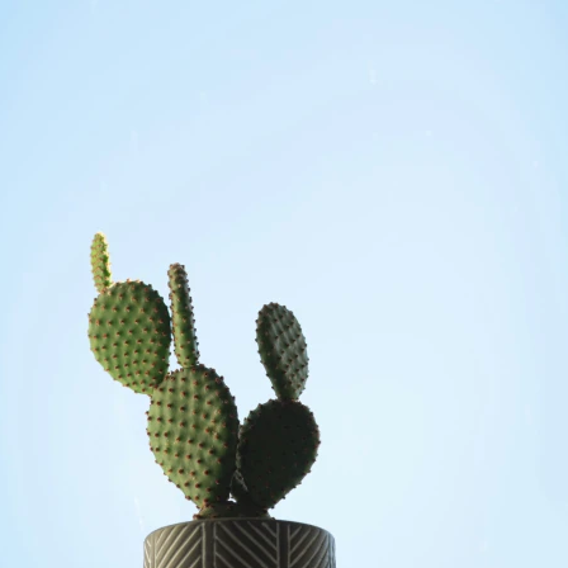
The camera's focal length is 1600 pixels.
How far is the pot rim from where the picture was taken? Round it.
about 0.96 metres

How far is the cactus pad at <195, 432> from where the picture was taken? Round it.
about 1.00 metres

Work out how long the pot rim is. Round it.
about 0.11 metres

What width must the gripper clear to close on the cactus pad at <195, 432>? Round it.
about 0.06 metres

